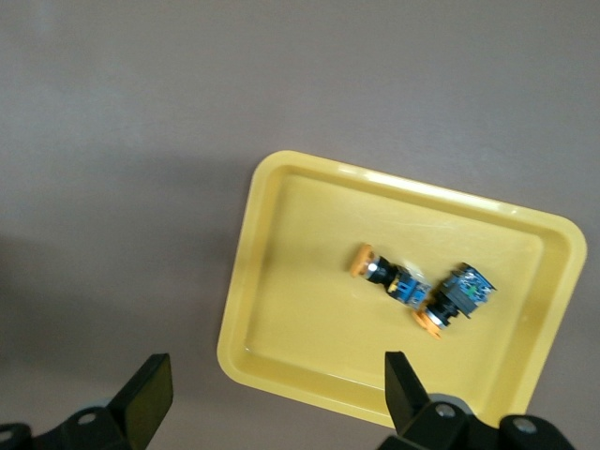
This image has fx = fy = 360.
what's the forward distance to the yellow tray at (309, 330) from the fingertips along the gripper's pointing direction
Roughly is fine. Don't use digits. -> twenty-four centimetres
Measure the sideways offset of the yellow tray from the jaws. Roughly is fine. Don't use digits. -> right by two centimetres
